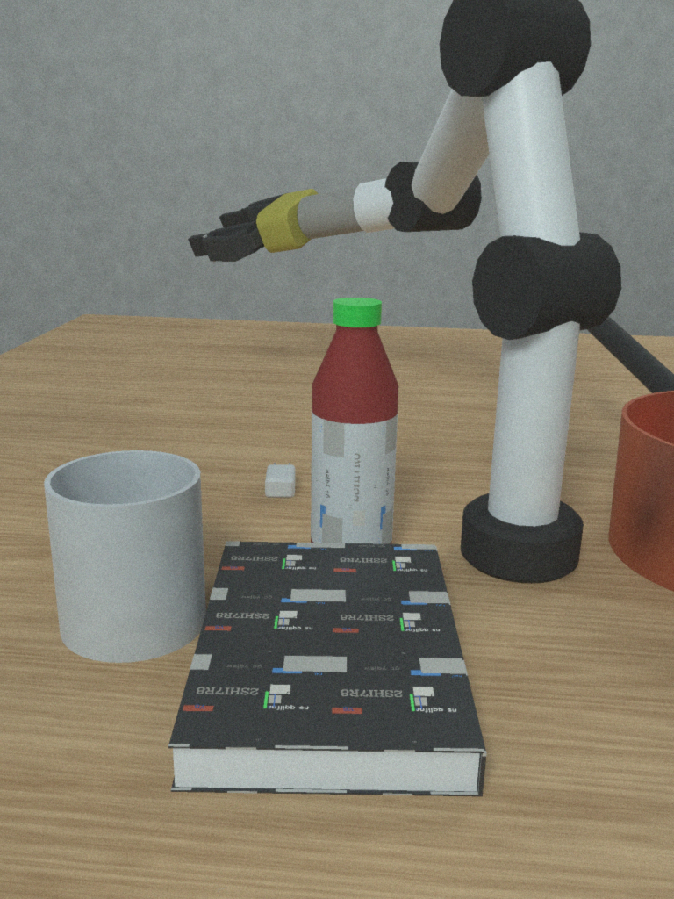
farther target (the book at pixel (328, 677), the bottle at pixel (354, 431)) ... the bottle
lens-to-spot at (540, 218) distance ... 0.49 meters
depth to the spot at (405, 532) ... 0.62 meters
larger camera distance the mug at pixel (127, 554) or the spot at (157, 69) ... the spot at (157, 69)
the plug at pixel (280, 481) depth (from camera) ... 0.67 meters
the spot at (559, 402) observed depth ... 0.52 meters
